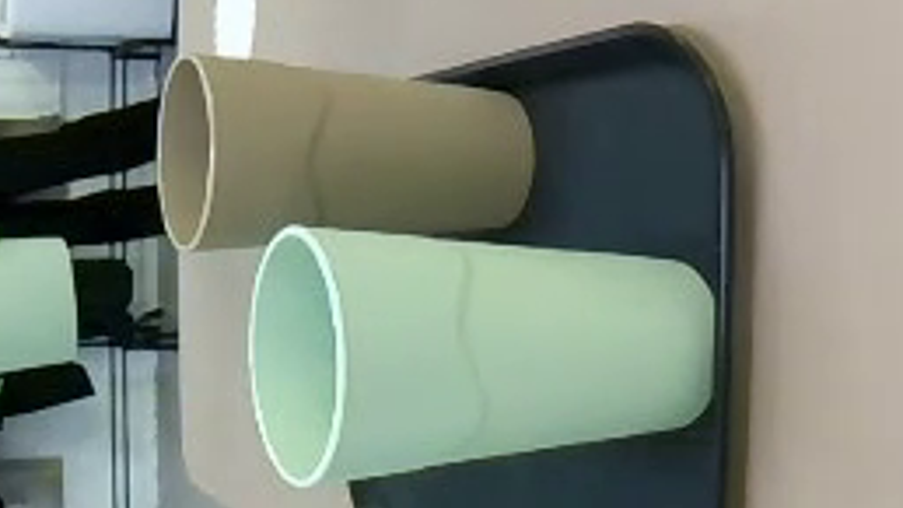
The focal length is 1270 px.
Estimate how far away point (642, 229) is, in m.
0.498
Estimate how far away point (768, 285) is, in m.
0.431
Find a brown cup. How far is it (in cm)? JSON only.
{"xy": [267, 145], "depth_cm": 50.7}
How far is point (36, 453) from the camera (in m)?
4.327
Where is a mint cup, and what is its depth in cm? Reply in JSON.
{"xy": [400, 348], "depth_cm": 39.2}
